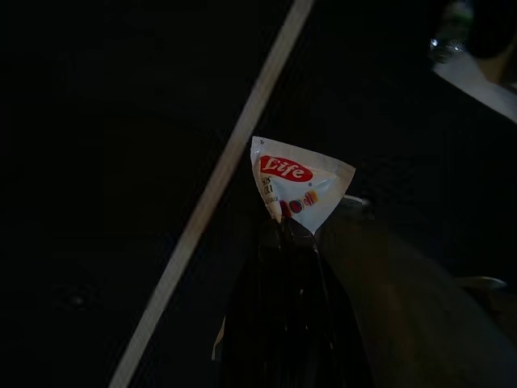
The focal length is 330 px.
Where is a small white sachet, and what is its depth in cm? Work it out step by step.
Pixel: (299, 179)
Opposite edges: (253, 171), (340, 201)
Size in pixels = √((340 − 253)² + (201 − 171)²) = 92 px
True size ≈ 3.3 cm
Distance from the camera = focal length × true size ÷ size in pixels = 330 × 3.3 ÷ 92 = 11.8 cm
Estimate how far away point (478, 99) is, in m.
0.628
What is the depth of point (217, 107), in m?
0.550
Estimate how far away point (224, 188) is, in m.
0.562
